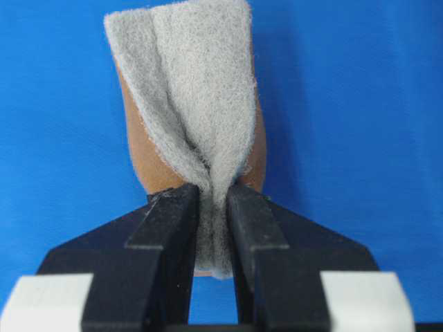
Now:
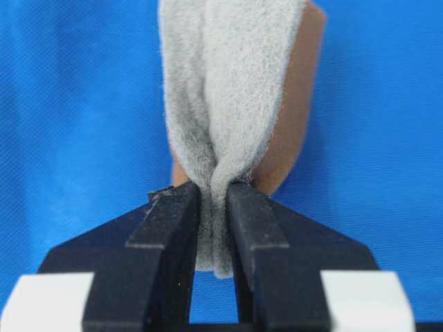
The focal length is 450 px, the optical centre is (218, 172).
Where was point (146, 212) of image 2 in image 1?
on the gripper
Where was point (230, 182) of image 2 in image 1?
moved
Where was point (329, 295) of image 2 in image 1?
on the gripper
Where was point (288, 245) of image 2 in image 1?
on the gripper
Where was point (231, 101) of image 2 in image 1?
moved
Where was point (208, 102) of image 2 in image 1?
moved
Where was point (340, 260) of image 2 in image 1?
on the gripper
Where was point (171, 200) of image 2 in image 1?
on the gripper
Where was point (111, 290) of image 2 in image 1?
on the gripper
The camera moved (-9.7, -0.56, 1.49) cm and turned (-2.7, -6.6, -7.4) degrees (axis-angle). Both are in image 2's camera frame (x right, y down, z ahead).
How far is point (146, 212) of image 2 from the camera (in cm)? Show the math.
In image 1: it moves with the camera, so can't triangulate
Depth: about 11.1 cm
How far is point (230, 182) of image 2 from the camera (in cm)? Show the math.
In image 1: it moved, so can't triangulate
Depth: about 14.9 cm
